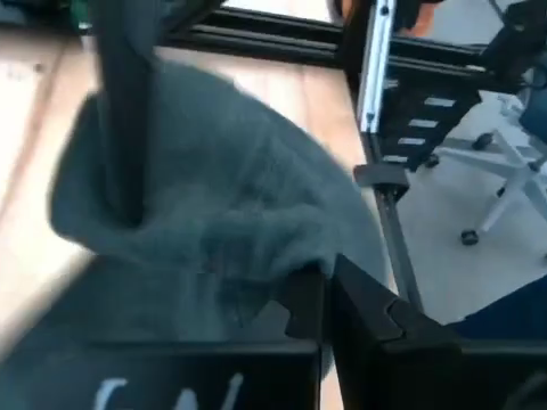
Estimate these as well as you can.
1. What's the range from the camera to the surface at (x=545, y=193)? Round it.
153 cm
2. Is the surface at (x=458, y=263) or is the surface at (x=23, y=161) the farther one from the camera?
The surface at (x=458, y=263)
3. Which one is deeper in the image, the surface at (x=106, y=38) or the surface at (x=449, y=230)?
The surface at (x=449, y=230)
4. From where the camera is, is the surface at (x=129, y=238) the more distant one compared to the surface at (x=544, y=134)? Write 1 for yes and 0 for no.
0
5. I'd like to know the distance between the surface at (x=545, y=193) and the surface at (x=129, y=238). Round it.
188 cm
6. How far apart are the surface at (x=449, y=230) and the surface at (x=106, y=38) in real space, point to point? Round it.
158 cm
